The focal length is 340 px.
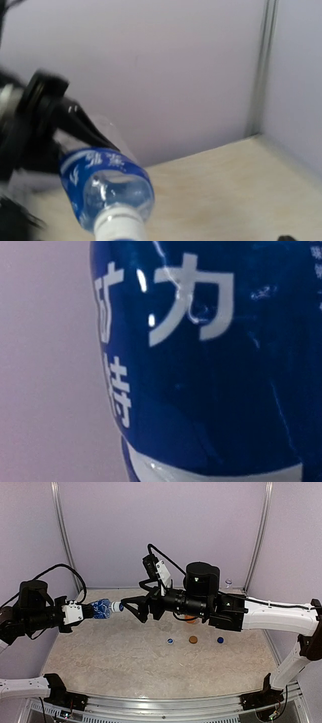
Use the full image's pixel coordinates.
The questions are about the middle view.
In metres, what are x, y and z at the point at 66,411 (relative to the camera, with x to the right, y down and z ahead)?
(-0.186, 0.099, 0.656)

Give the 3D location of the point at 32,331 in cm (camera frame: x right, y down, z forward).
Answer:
(-23.9, -5.2, 60.9)

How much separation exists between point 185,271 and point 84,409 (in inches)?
25.66

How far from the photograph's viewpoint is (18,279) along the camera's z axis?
1.918 ft

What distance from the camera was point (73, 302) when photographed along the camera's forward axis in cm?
64.0

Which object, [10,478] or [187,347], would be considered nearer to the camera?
[187,347]

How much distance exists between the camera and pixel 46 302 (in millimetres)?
615

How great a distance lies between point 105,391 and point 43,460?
0.624 feet

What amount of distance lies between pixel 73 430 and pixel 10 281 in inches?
12.03

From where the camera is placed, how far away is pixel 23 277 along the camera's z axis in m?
0.588

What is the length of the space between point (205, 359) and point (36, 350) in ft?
2.019

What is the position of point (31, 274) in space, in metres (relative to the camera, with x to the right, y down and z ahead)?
(-0.244, -0.154, 0.595)

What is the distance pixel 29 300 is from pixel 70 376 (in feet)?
0.533

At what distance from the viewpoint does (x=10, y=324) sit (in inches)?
23.11

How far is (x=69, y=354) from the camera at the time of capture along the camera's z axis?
2.122ft

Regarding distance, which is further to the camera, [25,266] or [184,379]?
[25,266]

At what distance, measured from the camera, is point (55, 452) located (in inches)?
25.65

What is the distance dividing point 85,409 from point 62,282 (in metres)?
0.249

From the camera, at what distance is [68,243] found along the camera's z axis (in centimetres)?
62.0

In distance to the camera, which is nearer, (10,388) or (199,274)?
(199,274)

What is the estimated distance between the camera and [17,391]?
1.988 ft
